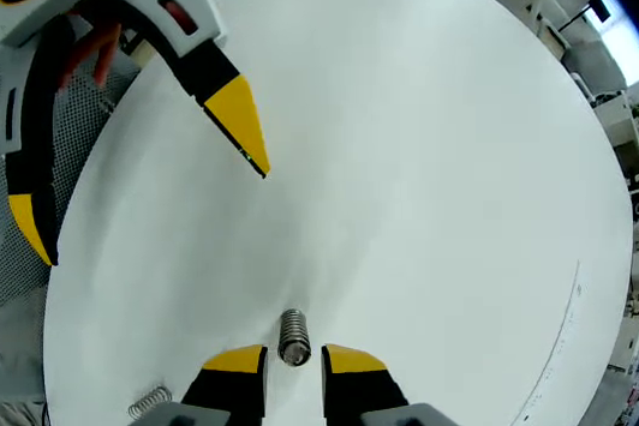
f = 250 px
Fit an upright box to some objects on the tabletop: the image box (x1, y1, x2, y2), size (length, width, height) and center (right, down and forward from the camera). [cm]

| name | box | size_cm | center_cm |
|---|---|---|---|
| metal spring | [277, 308, 311, 367] | [1.5, 1.4, 5.9] | [-1.4, 6.8, 13.3] |

